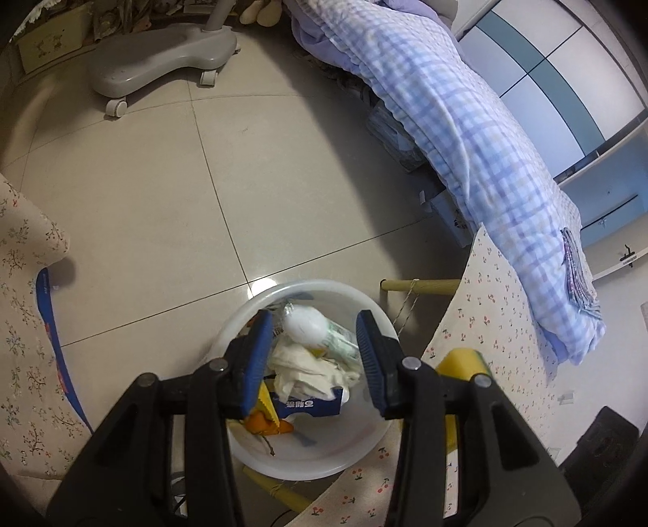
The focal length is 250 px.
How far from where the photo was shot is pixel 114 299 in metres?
0.365

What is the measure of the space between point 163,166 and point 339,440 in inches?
24.96

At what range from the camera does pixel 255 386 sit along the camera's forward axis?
78mm

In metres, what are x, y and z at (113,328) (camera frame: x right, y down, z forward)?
(-0.383, 0.141, 0.347)

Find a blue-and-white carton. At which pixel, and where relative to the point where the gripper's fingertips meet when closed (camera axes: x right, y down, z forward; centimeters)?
[312,403], offset (-0.1, 11.6, 9.0)

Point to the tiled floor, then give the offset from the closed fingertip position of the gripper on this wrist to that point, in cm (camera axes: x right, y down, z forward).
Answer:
[170, 195], offset (-32.2, -16.9, 35.4)

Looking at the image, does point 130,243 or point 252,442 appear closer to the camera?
point 252,442

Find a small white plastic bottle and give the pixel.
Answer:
(308, 326)

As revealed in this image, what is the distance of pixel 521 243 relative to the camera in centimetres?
39.0

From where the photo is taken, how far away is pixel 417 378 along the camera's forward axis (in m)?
0.068

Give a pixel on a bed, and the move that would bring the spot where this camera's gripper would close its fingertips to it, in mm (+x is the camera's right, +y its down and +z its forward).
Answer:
(466, 134), offset (344, -306, 307)

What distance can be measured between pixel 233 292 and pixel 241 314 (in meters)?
0.326

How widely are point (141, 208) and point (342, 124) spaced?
70.8cm

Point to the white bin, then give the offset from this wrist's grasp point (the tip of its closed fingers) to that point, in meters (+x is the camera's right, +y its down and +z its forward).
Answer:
(367, 446), offset (0.051, 0.149, 0.053)

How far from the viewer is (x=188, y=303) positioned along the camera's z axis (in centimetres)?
43.3

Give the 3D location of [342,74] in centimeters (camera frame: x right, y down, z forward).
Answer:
(13.0, -80.9, 90.1)

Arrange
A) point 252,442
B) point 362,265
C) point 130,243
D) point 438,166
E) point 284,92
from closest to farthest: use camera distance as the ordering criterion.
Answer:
1. point 252,442
2. point 130,243
3. point 438,166
4. point 362,265
5. point 284,92

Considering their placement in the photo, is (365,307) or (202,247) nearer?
(365,307)

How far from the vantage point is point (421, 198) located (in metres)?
0.815

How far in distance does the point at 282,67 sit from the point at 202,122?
0.514 meters

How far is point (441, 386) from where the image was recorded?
63 millimetres

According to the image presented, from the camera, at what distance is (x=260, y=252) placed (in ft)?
1.743
